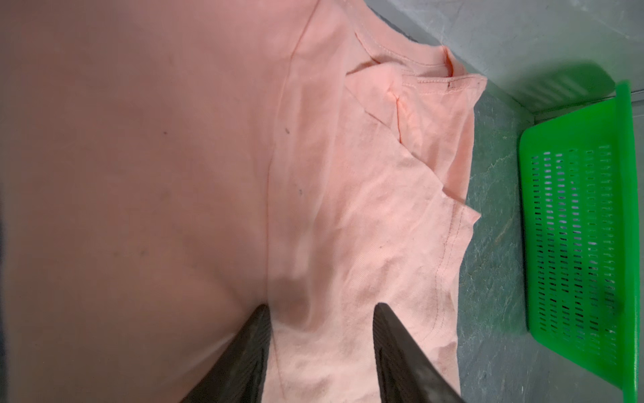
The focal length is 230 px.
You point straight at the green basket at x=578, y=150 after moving 12.3 in to the right and 0.3 in up.
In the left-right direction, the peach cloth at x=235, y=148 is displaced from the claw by 1.3 in to the left.
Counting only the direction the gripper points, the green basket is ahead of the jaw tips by 7.8 in.
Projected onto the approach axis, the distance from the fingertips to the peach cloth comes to 1.1 in.
